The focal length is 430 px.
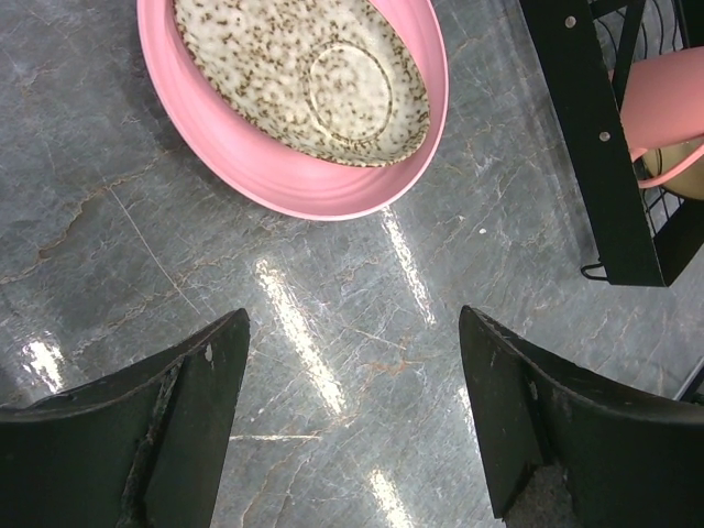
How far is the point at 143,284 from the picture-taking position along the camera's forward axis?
235 mm

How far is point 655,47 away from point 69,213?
588mm

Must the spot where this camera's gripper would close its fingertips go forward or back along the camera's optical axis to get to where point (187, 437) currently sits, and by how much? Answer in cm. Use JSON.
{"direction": "back", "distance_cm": 5.3}

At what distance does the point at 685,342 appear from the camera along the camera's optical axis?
582 millimetres

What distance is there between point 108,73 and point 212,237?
100 millimetres

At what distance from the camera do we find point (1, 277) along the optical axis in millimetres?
203

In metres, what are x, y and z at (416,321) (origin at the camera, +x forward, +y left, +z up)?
(0.335, -0.045, -0.044)

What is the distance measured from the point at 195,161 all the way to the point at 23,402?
0.492 ft

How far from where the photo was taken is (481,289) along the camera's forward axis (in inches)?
14.60

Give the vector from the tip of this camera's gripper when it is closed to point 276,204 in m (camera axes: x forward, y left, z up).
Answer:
(0.095, 0.045, 0.053)

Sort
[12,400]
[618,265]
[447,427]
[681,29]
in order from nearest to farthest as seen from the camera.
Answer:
[12,400]
[447,427]
[618,265]
[681,29]

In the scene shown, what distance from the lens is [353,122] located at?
0.290m

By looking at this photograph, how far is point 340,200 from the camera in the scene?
0.277 m

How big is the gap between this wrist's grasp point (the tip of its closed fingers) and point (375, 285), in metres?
0.166

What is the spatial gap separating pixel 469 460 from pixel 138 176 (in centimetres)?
33.5

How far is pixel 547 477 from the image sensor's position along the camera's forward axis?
80 mm

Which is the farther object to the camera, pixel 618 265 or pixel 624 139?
pixel 618 265

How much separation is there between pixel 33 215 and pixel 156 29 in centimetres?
11.0

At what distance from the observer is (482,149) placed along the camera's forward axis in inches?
14.44

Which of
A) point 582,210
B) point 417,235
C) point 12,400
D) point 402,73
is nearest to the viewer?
point 12,400

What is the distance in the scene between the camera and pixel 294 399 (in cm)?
28.4

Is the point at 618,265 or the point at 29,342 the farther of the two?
the point at 618,265

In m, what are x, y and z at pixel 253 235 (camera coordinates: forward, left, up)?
(0.266, 0.065, 0.018)

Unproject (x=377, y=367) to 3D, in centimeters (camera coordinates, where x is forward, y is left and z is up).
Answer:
(31.7, -1.4, -7.5)

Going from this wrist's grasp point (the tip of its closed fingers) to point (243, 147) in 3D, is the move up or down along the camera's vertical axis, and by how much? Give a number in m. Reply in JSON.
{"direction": "up", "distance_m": 0.087}

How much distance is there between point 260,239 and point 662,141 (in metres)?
0.364
